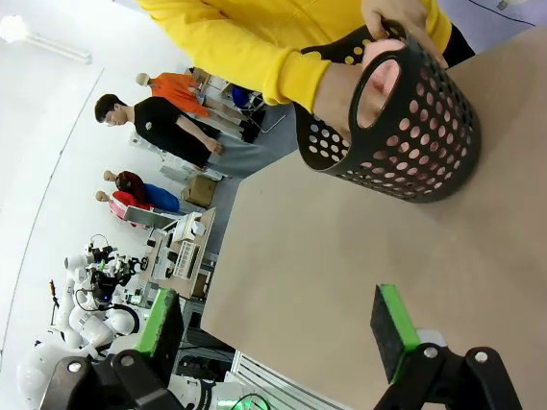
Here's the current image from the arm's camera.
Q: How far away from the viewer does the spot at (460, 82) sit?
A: About 52 cm.
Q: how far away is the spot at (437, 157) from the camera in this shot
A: About 40 cm.
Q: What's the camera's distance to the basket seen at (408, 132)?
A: About 37 cm.
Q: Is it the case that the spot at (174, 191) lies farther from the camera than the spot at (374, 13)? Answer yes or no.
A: Yes.
